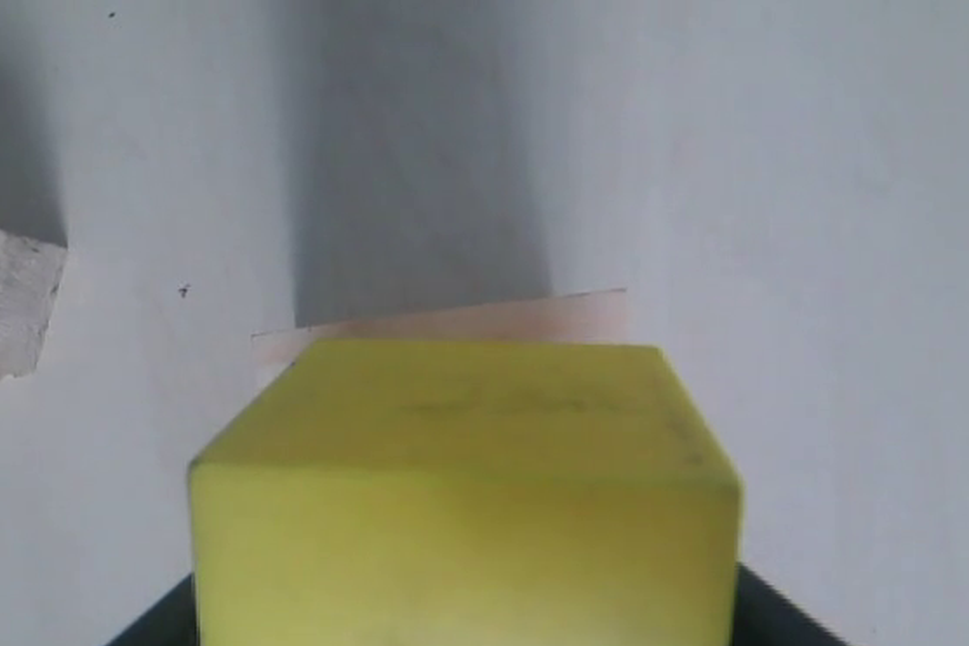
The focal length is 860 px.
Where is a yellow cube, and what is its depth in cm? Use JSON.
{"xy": [519, 491], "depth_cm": 7.9}
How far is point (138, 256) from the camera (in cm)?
25.2
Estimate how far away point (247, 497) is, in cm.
8.0
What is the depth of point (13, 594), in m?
0.254
